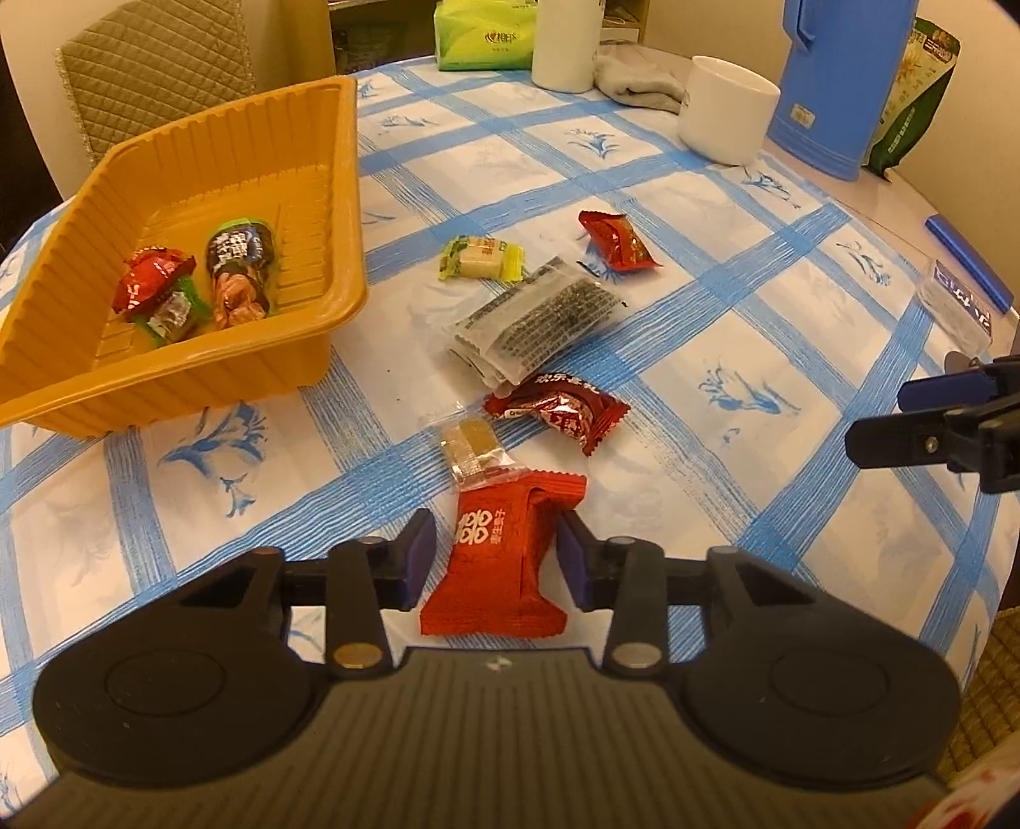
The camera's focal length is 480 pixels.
left or right: which way should the orange tray at pixel x=344, y=190 move to be centred horizontally in the shot?
Options: left | right
right
In image coordinates, is the orange tray at pixel x=344, y=190 located right or left of the dark red packet at pixel x=561, y=408?
Options: left | right
left
Keeping the large red snack packet at pixel x=503, y=562 where it is, which way must the orange tray at pixel x=344, y=190 be moved to reach it, right or left?
Options: right | left
right
Imagine the robot picked up the yellow-green candy at pixel x=482, y=257 and placed it at the large red snack packet at pixel x=503, y=562. Would it have moved the object closer to the camera or farther from the camera?
Options: closer | farther
closer
Using the small tan candy at pixel x=472, y=446 as the origin, is the orange tray at pixel x=344, y=190 up or down along the image's vertical axis?
Options: down | up
up
To head to the large red snack packet at pixel x=503, y=562, should the orange tray at pixel x=344, y=190 move down or up in the image?
Options: down | up
down
Imagine someone sliding the red candy at pixel x=615, y=242 over to the orange tray at pixel x=344, y=190. Right or left, in the image?
Options: right | left
left
If the large red snack packet at pixel x=503, y=562 is your reference, is the red candy at pixel x=615, y=242 up or down in this image?
Options: down | up
up
